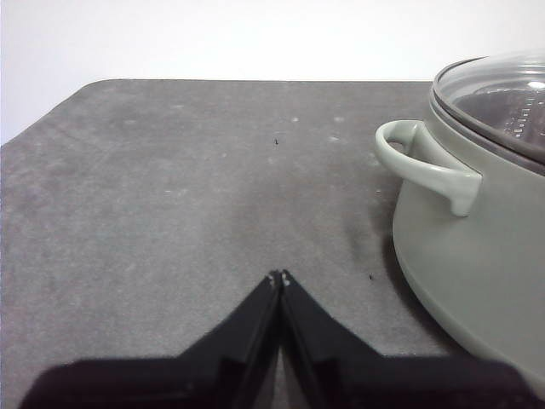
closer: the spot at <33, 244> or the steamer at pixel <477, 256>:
steamer at pixel <477, 256>
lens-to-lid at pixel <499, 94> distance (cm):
29.9
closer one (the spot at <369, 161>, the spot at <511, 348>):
spot at <511, 348>
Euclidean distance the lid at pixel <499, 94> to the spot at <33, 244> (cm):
40.0
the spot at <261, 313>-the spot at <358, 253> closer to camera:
spot at <261, 313>
